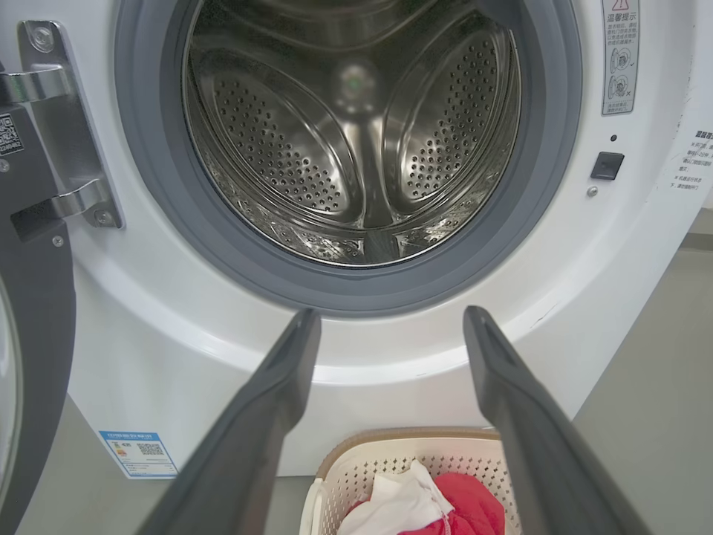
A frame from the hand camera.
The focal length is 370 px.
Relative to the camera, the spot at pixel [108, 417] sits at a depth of 41.3 cm.
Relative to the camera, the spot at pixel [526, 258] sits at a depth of 31.6 cm.
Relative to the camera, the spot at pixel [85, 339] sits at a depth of 34.7 cm.
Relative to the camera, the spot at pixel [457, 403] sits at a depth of 40.2 cm.
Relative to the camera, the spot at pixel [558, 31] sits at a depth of 21.5 cm.
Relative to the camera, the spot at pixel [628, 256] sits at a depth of 29.4 cm.
